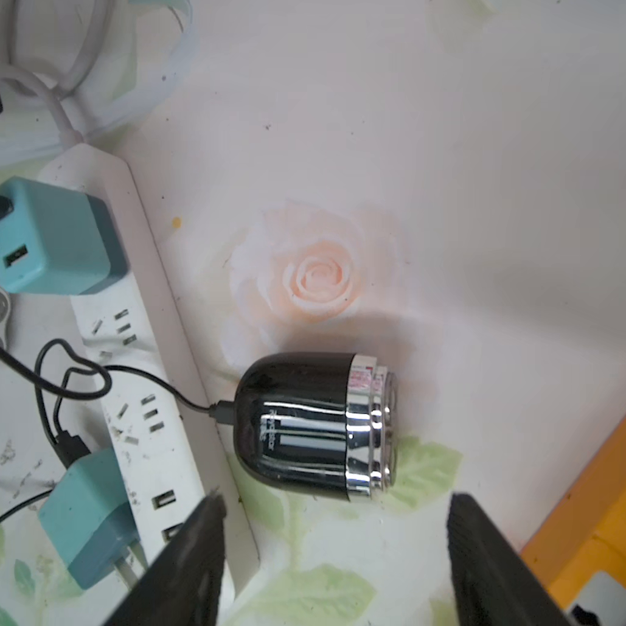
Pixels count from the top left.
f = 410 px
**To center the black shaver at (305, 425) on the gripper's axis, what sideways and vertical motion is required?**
Left by 13 millimeters, then down by 37 millimeters.

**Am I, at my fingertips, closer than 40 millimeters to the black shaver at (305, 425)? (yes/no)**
No.

